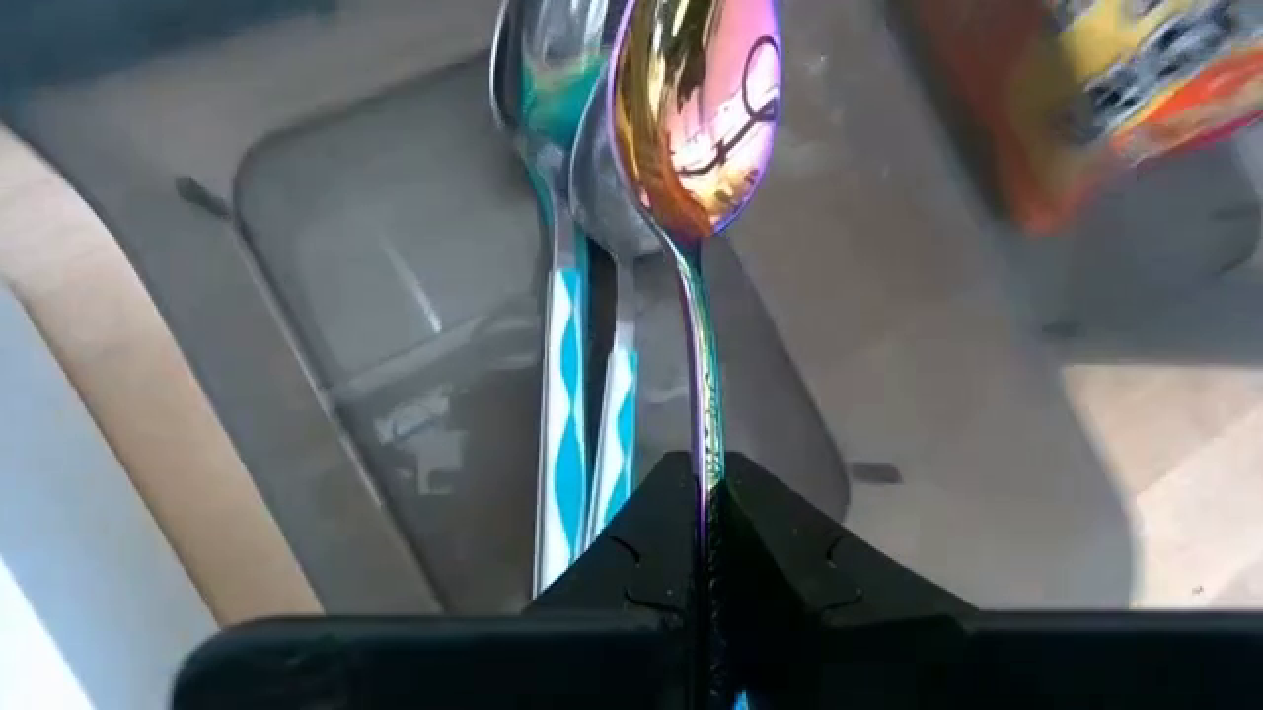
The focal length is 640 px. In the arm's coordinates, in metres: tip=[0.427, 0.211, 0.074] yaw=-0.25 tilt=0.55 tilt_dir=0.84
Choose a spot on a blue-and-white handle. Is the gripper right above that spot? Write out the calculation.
Blue-and-white handle: pixel (563, 375)
Where the gripper would land: (624, 464)
Offset right in the picture ≈ -0.015 m
Offset up in the picture ≈ 0.022 m
Picture right, in the arm's axes = (cos(yaw), sin(yaw)) = (cos(-0.25), sin(-0.25)) = (0.969, -0.247)
Picture up, in the arm's axes = (-sin(yaw), cos(yaw)) = (0.247, 0.969)
Move = offset right × picture right + offset up × picture up = -0.015 × (0.969, -0.247) + 0.022 × (0.247, 0.969) = (-0.009, 0.025) m
New position = tip + move = (0.427, 0.211) + (-0.009, 0.025) = (0.418, 0.236) m
Distance to move = √((-0.009)² + 0.025²) = 0.027 m
Lined up (within 0.02 m)? 0.027 ≥ 0.02, so no
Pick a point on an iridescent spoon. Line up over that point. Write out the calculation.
Iridescent spoon: pixel (691, 119)
Where the gripper would land: (624, 464)
Offset right in the picture ≈ -0.003 m
Offset up in the picture ≈ 0.060 m
Picture right, in the arm's axes = (cos(yaw), sin(yaw)) = (cos(-0.25), sin(-0.25)) = (0.969, -0.247)
Picture up, in the arm's axes = (-sin(yaw), cos(yaw)) = (0.247, 0.969)
Move = offset right × picture right + offset up × picture up = -0.003 × (0.969, -0.247) + 0.060 × (0.247, 0.969) = (0.012, 0.059) m
New position = tip + move = (0.427, 0.211) + (0.012, 0.059) = (0.439, 0.270) m
Distance to move = √(0.012² + 0.059²) = 0.060 m
Lined up already (within 0.02 m)? 0.060 ≥ 0.02, so no
